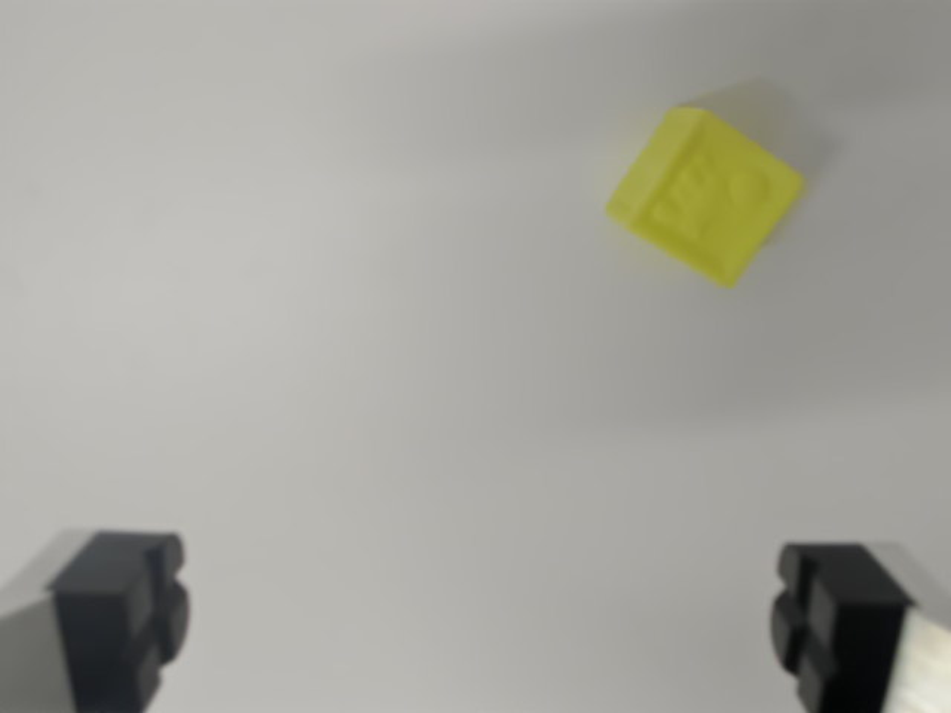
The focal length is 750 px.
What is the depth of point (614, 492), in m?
0.408
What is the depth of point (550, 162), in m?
0.352
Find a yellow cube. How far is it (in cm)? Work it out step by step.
Location: (705, 192)
Opposite edges: (643, 153), (766, 236)
Size in pixels = sqrt((766 - 643)**2 + (236 - 153)**2) = 148 px
True size ~ 6.4 cm
Distance from the camera = focal length * true size / size in pixels = 750 * 6.4 / 148 = 32.4 cm
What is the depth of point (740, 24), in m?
0.334
